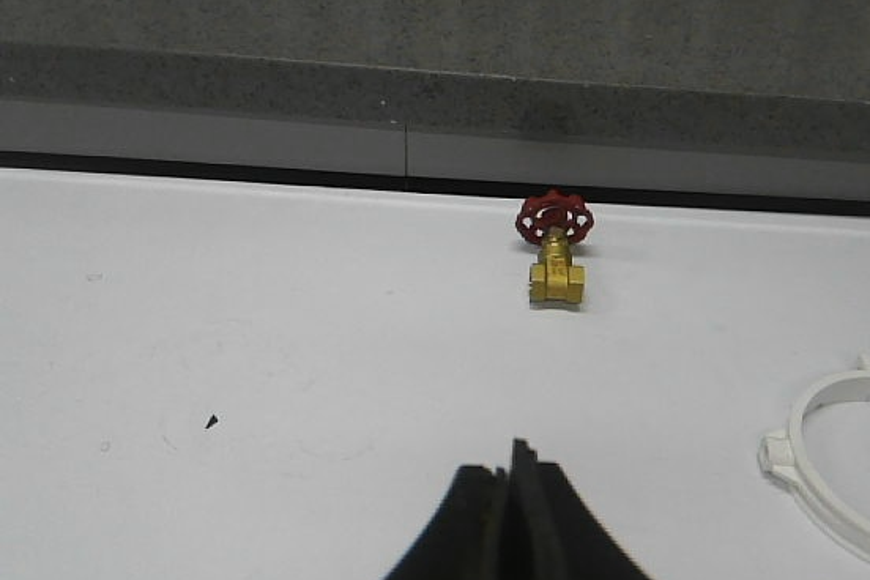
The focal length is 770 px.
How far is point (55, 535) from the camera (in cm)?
35.7
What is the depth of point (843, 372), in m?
0.443
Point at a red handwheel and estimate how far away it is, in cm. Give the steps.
Position in the image: (555, 210)
Edge pixels: (517, 218), (591, 215)
Span in the image = √((591 - 517)² + (218 - 215)²) = 74 px
Physical span ≈ 5.0 cm
Distance from the camera = focal length · physical span / span in the image = 770 · 5.0 / 74 = 52.0 cm
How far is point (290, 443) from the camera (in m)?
0.404
